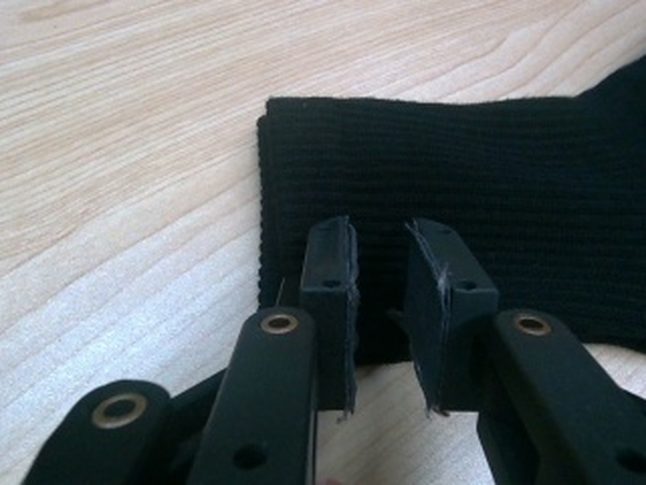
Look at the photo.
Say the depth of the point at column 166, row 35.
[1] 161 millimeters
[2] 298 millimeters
[1]
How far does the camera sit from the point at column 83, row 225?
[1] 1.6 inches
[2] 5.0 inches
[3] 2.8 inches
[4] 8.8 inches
[2]
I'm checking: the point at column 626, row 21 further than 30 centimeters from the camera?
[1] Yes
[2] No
[2]
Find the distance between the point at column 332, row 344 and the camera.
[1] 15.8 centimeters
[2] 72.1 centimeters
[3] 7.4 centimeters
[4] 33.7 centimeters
[3]
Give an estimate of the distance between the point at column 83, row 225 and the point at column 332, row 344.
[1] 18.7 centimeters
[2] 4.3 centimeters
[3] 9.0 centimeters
[3]
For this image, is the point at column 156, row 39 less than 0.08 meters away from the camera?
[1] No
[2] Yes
[1]
